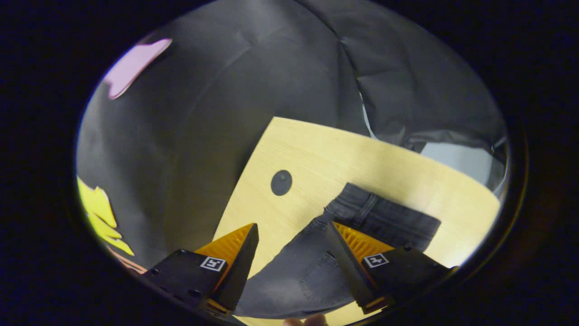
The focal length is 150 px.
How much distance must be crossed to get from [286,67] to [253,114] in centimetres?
16.1

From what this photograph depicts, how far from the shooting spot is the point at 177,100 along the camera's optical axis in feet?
0.566

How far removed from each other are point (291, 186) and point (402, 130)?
81.5cm

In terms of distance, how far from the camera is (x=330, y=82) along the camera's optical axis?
1.158 feet

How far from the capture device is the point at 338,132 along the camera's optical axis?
230mm

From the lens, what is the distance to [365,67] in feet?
1.233

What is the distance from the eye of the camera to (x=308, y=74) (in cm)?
31.3

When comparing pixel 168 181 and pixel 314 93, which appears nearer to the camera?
pixel 168 181

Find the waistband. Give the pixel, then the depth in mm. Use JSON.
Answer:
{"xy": [384, 215], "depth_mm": 140}

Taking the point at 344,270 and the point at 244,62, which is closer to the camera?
the point at 344,270

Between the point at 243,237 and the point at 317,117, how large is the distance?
1.314 ft

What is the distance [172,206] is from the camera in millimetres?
233

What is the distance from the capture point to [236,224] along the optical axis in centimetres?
33.0

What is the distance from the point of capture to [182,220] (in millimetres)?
263

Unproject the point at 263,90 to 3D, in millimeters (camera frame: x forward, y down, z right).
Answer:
(284, -194, -60)

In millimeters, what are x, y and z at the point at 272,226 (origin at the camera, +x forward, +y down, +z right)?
(259, 131, -36)

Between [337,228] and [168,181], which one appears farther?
[168,181]

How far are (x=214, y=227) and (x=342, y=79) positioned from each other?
66.5 centimetres

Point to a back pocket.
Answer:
(316, 276)
